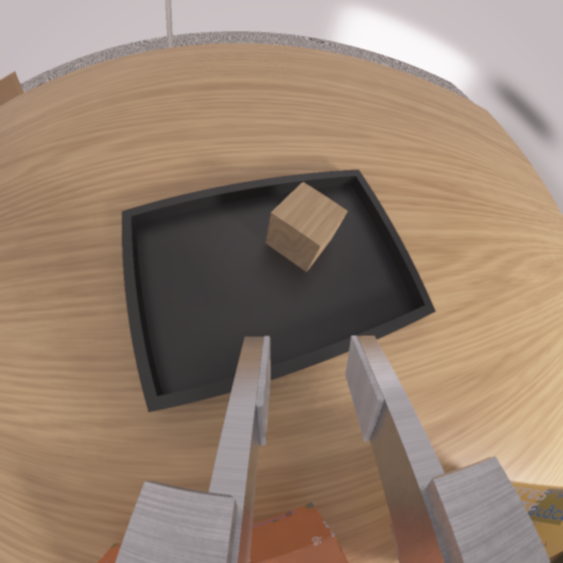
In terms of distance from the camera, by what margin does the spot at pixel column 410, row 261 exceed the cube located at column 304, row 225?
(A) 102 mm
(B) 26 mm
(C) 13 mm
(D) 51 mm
B
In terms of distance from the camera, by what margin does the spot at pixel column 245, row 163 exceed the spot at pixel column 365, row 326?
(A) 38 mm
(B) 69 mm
A
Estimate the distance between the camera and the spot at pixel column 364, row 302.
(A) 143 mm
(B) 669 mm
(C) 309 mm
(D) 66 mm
A
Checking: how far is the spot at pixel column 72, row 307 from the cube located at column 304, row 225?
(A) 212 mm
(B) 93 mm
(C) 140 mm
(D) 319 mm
C
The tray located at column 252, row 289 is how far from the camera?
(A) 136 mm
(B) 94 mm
A
